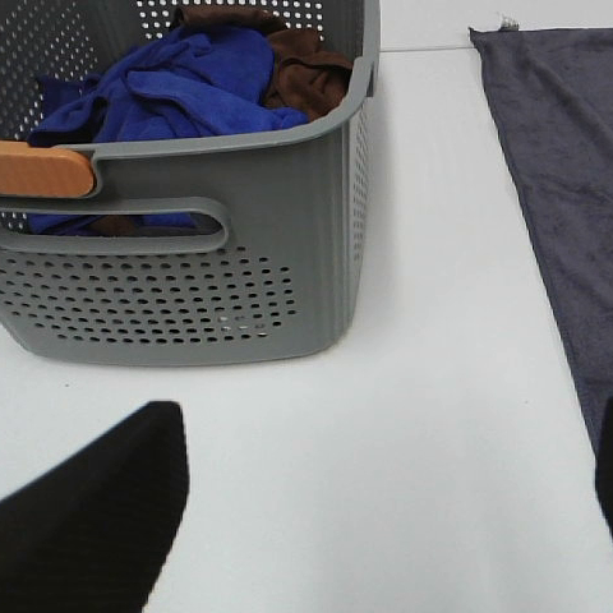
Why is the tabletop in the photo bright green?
The tabletop is not bright green; it is white.
fingertips—the crumpled blue cloth near (179, 84) distance? [millimeters]
429
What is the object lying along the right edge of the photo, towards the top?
A dark grey cloth
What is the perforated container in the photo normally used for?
It is normally used for holding and carrying items such as laundry.
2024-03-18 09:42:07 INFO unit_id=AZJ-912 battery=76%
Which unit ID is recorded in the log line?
AZJ-912
